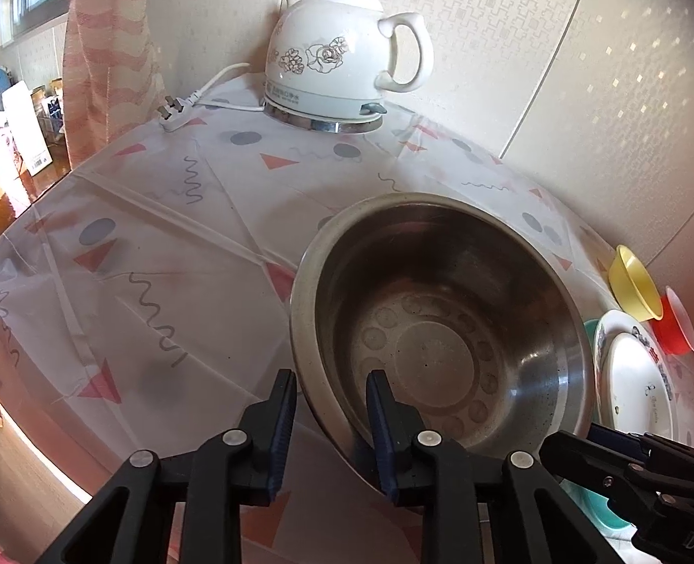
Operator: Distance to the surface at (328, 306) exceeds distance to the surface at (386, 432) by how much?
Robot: 72 mm
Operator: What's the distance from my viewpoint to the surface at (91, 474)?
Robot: 90 mm
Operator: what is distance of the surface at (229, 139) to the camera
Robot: 269 mm
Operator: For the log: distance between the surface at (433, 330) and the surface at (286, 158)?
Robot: 196 mm
